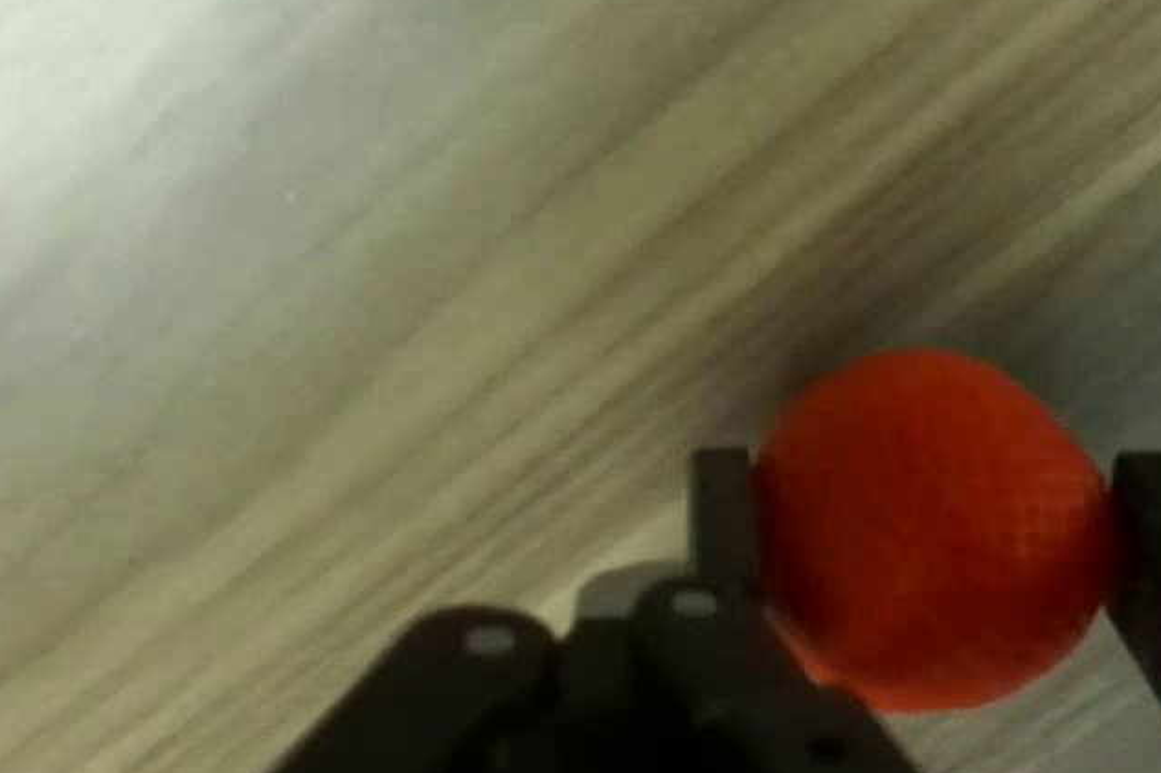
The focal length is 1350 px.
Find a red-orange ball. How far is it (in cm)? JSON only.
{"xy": [935, 504], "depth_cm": 14.5}
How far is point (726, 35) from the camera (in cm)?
16.7
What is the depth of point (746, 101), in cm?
17.0
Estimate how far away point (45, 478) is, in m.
0.189
